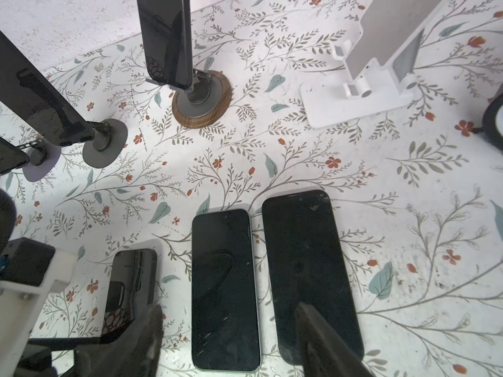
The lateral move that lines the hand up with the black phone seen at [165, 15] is six centimetres left.
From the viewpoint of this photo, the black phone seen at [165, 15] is twenty-three centimetres away.
